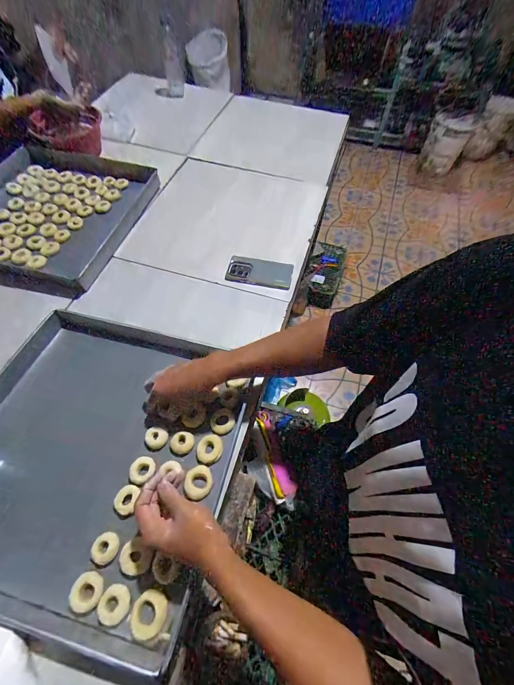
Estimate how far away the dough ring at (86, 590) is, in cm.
40.0
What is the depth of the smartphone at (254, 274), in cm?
73.0
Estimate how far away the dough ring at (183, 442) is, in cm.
51.0
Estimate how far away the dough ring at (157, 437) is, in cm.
51.3
